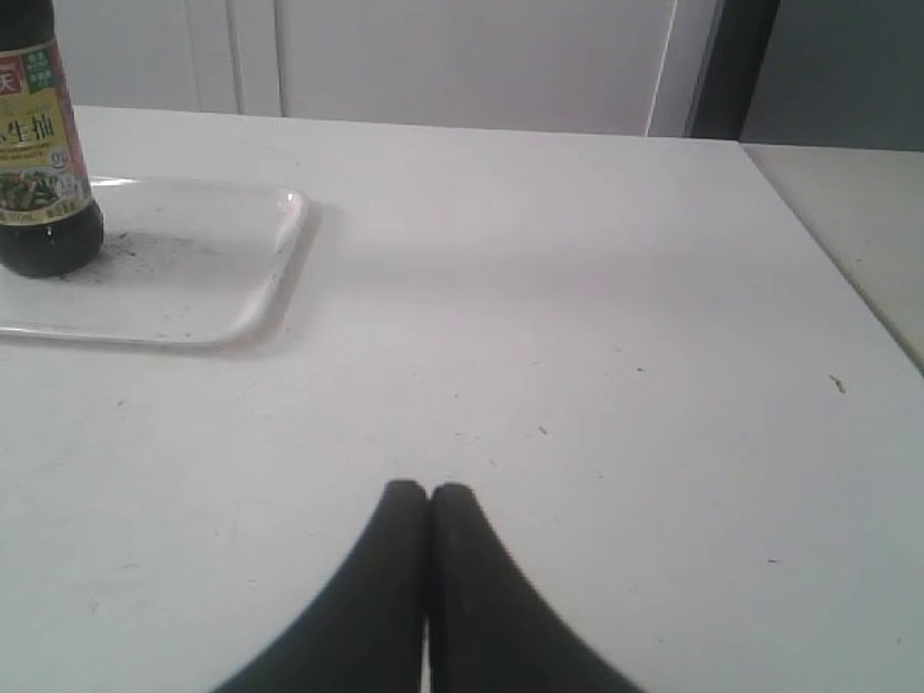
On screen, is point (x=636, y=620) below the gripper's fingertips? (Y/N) Y
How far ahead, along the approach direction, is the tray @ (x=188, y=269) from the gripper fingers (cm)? 36.3 cm
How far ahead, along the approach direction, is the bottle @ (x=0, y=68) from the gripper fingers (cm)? 31.7 cm
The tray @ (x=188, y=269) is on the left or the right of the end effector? left
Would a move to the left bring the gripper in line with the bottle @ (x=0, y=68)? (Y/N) Y
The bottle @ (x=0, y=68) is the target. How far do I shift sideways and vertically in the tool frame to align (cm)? left: 21.5 cm; up: 6.3 cm
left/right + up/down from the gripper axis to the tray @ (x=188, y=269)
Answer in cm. left: 14.5 cm; down: 5.5 cm
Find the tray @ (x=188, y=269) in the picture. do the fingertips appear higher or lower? lower
